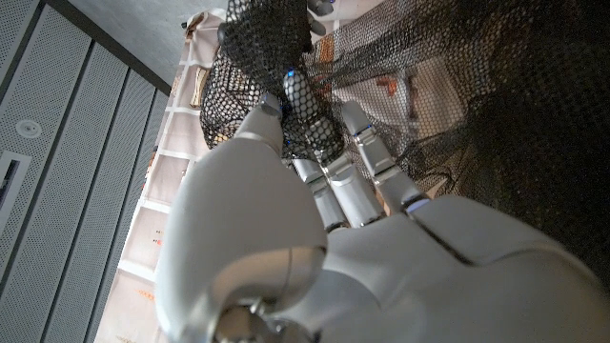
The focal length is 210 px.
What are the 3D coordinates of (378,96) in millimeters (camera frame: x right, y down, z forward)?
(234, -220, 630)

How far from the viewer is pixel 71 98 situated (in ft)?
3.465

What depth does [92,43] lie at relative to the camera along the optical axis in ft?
3.737

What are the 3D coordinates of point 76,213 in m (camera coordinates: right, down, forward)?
(-1.140, 0.173, 1.082)

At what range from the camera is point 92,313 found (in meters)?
1.152

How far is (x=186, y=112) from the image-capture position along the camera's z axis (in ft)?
2.555

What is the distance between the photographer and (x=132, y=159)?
1.346 m

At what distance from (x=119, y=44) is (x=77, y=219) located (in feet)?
3.103

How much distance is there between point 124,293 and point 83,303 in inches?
32.83

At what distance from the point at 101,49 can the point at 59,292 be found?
117.3 centimetres

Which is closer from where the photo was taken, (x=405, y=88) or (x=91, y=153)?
(x=405, y=88)

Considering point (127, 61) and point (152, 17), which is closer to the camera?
point (152, 17)

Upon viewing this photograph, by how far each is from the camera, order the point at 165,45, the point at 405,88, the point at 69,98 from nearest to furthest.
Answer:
the point at 405,88 < the point at 69,98 < the point at 165,45

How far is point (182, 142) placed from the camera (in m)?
0.742

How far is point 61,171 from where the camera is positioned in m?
1.026

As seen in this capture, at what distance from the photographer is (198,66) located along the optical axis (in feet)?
2.743

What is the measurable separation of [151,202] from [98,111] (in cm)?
88.0
